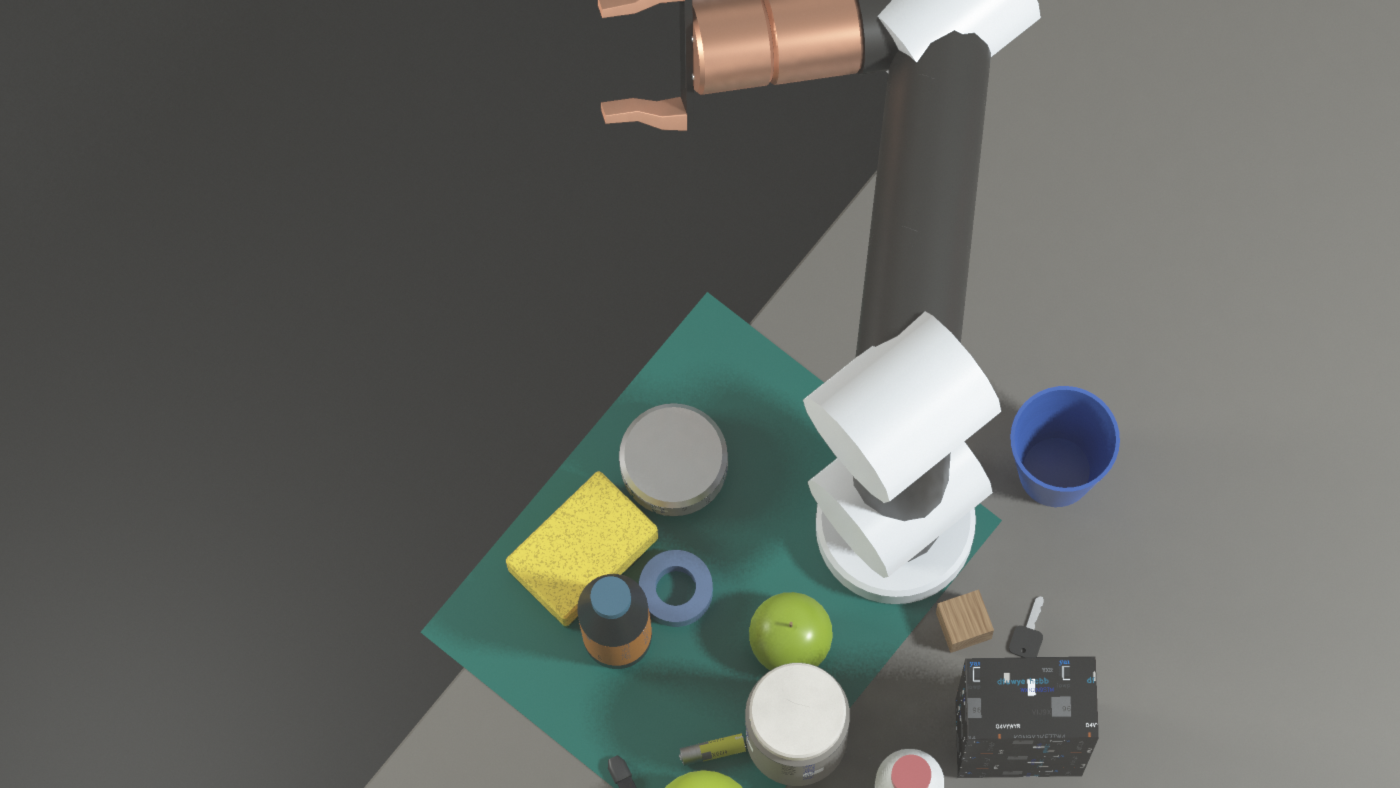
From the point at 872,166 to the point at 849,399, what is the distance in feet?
4.46

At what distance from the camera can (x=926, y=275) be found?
2.88m

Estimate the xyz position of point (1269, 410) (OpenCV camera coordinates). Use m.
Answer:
(0.452, 0.013, 3.238)

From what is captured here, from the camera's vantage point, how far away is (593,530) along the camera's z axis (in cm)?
318.2

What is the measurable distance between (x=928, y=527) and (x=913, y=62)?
356 mm

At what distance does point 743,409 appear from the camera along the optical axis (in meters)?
3.24

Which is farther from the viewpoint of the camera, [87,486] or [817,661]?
[87,486]

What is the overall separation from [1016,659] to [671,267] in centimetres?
120.6

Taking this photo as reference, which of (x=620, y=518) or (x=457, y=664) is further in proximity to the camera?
(x=457, y=664)

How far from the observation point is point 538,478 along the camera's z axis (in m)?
4.09

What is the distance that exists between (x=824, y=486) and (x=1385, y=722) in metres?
0.49

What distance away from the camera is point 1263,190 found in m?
3.29

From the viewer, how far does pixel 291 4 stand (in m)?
4.23

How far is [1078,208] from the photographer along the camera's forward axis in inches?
129.29

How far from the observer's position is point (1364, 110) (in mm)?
3302

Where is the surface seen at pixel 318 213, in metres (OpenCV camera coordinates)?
(-0.390, -0.185, 4.171)

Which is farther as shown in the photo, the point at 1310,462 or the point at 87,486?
the point at 87,486
